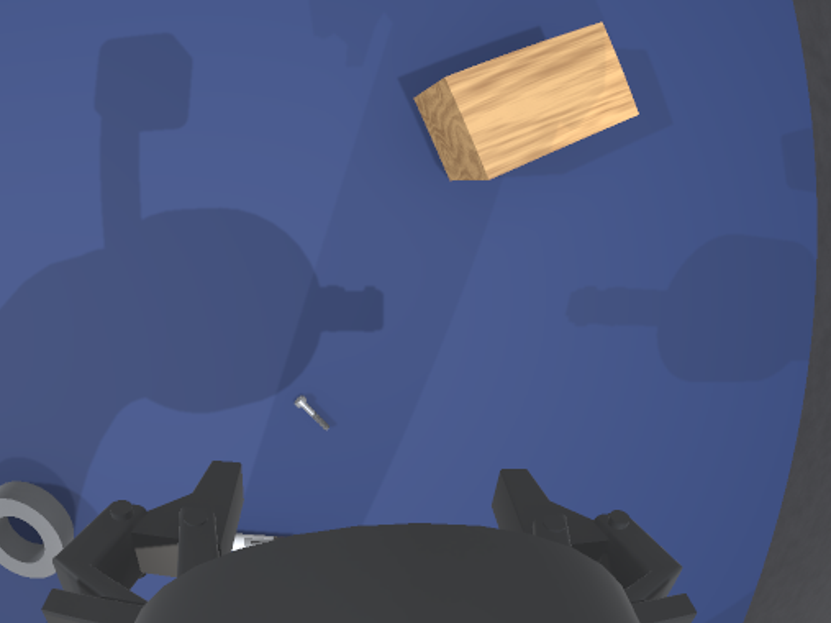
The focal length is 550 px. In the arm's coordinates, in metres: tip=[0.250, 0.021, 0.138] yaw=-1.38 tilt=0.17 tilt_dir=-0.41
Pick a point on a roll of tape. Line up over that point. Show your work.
Roll of tape: pixel (10, 541)
Going straight down, the gripper lands at: (326, 332)
Offset right in the image ≈ -0.178 m
Offset up in the image ≈ -0.129 m
Image right, in the arm's axes = (cos(yaw), sin(yaw)) = (cos(-1.38), sin(-1.38)) = (0.190, -0.982)
Image up, in the arm's axes = (-sin(yaw), cos(yaw)) = (0.982, 0.190)
Move = offset right × image right + offset up × image up = -0.178 × (0.190, -0.982) + (-0.129) × (0.982, 0.190) = (-0.160, 0.150) m
Goal = tip + move = (0.250, 0.021) + (-0.160, 0.150) = (0.090, 0.171) m
Length of the move = √((-0.160)² + 0.150²) = 0.219 m
Lined up already (within 0.02 m)? 0.219 ≥ 0.02, so no
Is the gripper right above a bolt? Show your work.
Bolt: pixel (310, 412)
Going straight down, the gripper lands at: (326, 332)
Offset right in the image ≈ -0.006 m
Offset up in the image ≈ -0.038 m
Image right, in the arm's axes = (cos(yaw), sin(yaw)) = (cos(-1.38), sin(-1.38)) = (0.190, -0.982)
Image up, in the arm's axes = (-sin(yaw), cos(yaw)) = (0.982, 0.190)
Move = offset right × image right + offset up × image up = -0.006 × (0.190, -0.982) + (-0.038) × (0.982, 0.190) = (-0.038, -0.001) m
Goal = tip + move = (0.250, 0.021) + (-0.038, -0.001) = (0.212, 0.020) m
Length of the move = √((-0.038)² + (-0.001)²) = 0.038 m
Lined up (within 0.02 m)? 0.038 ≥ 0.02, so no
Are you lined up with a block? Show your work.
Block: pixel (526, 104)
Going straight down, the gripper lands at: (326, 332)
Offset right in the image ≈ 0.068 m
Offset up in the image ≈ 0.103 m
Image right, in the arm's axes = (cos(yaw), sin(yaw)) = (cos(-1.38), sin(-1.38)) = (0.190, -0.982)
Image up, in the arm's axes = (-sin(yaw), cos(yaw)) = (0.982, 0.190)
Move = offset right × image right + offset up × image up = 0.068 × (0.190, -0.982) + 0.103 × (0.982, 0.190) = (0.114, -0.047) m
Goal = tip + move = (0.250, 0.021) + (0.114, -0.047) = (0.364, -0.026) m
Length of the move = √(0.114² + (-0.047)²) = 0.123 m
Lined up (within 0.02 m)? 0.123 ≥ 0.02, so no
